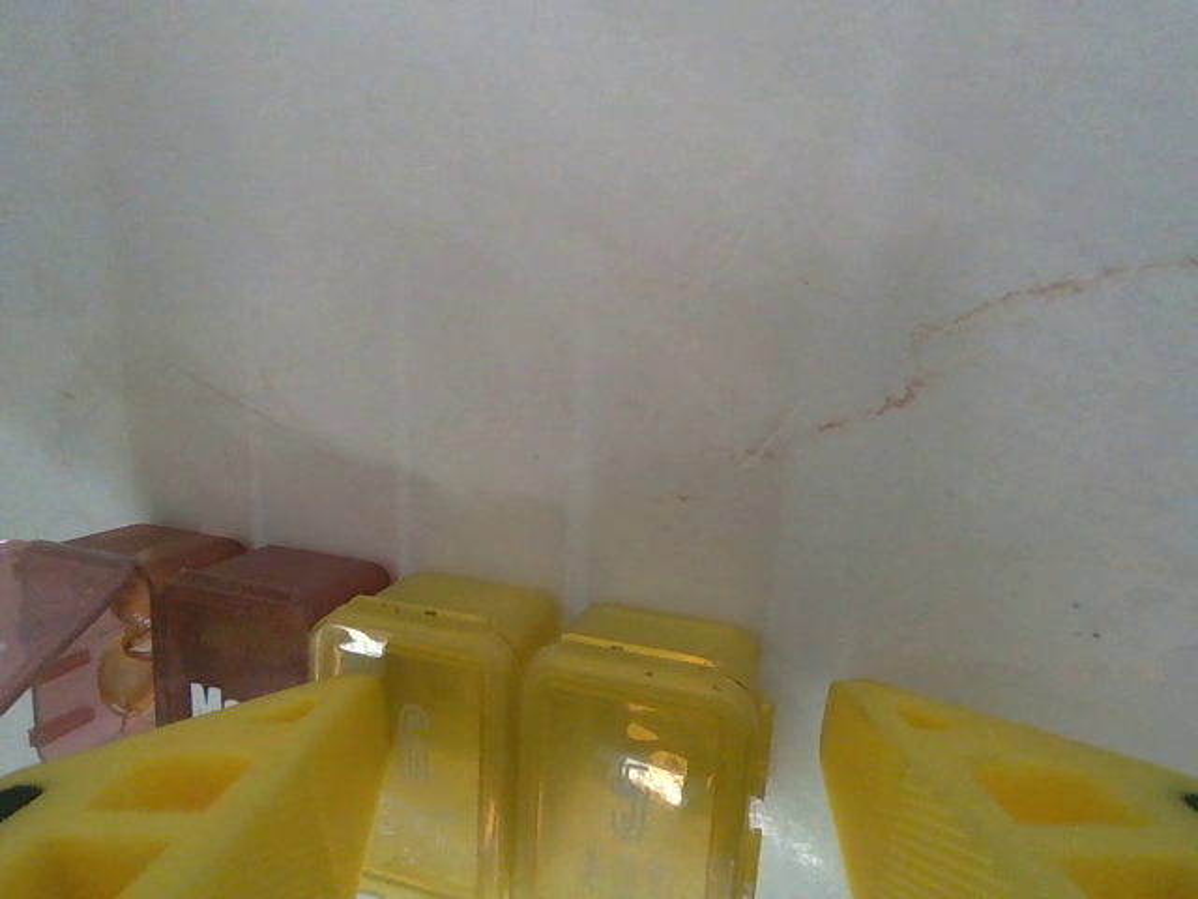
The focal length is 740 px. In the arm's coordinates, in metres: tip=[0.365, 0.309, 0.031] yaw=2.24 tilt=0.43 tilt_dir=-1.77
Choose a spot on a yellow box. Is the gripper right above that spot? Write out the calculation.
Yellow box: pixel (646, 720)
Going straight down, the gripper lands at: (606, 712)
Gap right in the image ≈ 0.007 m
Gap up in the image ≈ 0.004 m
Image right, in the arm's axes = (cos(yaw), sin(yaw)) = (cos(2.24), sin(2.24)) = (-0.620, 0.784)
Image up, in the arm's axes = (-sin(yaw), cos(yaw)) = (-0.784, -0.620)
Move = gap right · image right + gap up · image up = 0.007 · (-0.620, 0.784) + 0.004 · (-0.784, -0.620) = (-0.007, 0.003) m
Goal = tip + move = (0.365, 0.309) + (-0.007, 0.003) = (0.358, 0.312) m
Distance to move = √((-0.007)² + 0.003²) = 0.008 m
Lined up (within 0.02 m)? 0.008 < 0.02, so yes
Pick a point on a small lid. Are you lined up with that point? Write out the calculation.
Small lid: pixel (57, 589)
Going straight down, the gripper lands at: (606, 712)
Gap right in the image ≈ -0.081 m
Gap up in the image ≈ 0.010 m
Image right, in the arm's axes = (cos(yaw), sin(yaw)) = (cos(2.24), sin(2.24)) = (-0.620, 0.784)
Image up, in the arm's axes = (-sin(yaw), cos(yaw)) = (-0.784, -0.620)
Move = gap right · image right + gap up · image up = -0.081 · (-0.620, 0.784) + 0.010 · (-0.784, -0.620) = (0.042, -0.070) m
Goal = tip + move = (0.365, 0.309) + (0.042, -0.070) = (0.407, 0.239) m
Distance to move = √(0.042² + (-0.070)²) = 0.082 m
Lined up (within 0.02 m)? 0.082 ≥ 0.02, so no
